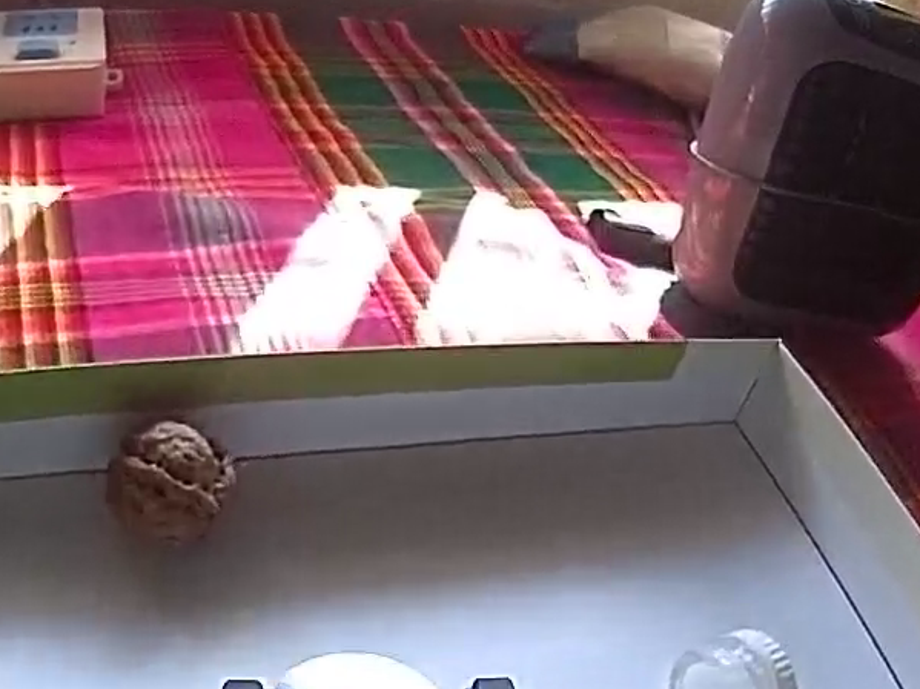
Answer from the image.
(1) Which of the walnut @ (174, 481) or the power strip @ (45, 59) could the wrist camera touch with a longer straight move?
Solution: the power strip
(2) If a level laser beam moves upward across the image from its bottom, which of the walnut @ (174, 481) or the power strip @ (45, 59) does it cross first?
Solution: the walnut
